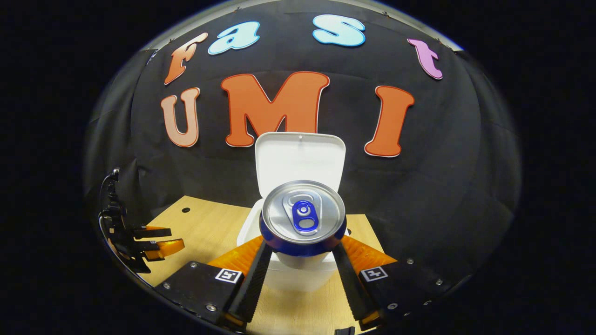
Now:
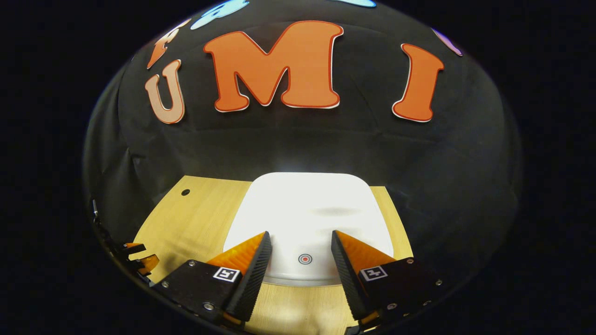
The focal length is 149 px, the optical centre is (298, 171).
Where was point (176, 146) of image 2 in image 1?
[183, 167]
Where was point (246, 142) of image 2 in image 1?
[247, 172]
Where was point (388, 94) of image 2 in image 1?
[362, 135]
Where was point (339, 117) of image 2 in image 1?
hidden
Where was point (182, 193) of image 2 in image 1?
[183, 210]
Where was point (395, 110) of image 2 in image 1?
[366, 149]
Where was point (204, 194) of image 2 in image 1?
[204, 214]
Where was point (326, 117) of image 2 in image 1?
hidden
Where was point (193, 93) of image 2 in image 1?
[207, 125]
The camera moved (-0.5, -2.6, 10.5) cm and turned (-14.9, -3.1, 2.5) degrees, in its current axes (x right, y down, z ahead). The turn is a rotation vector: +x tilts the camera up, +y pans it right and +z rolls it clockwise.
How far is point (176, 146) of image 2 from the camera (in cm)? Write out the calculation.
Same point in image 1: (183, 167)
Lens distortion: too large to triangulate
Depth ≈ 50.6 cm
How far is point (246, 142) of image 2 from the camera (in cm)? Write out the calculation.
Same point in image 1: (247, 172)
Lens distortion: small
Without the rotation = (247, 172) rotated by (14.9, 3.1, -2.5) degrees = (254, 135)
Disparity in x = 254 − 246 = 8 px, too small to triangulate
Depth ≈ 45.7 cm
